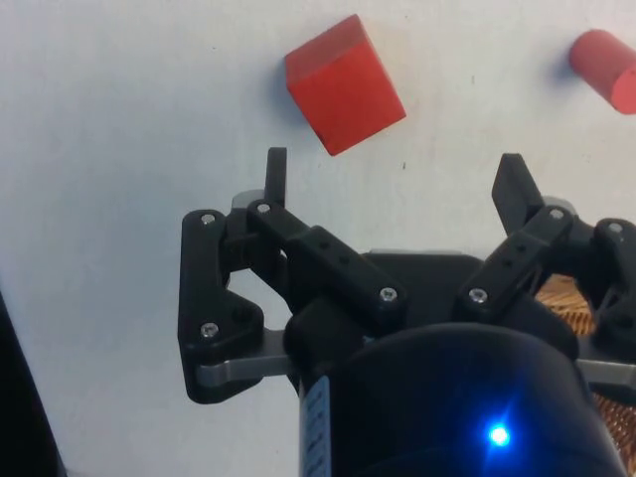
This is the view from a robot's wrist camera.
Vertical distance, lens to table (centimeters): 36
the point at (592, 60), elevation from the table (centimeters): 3
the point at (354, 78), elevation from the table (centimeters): 5
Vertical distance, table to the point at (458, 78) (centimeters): 0
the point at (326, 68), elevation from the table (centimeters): 5
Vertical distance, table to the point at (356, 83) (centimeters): 5
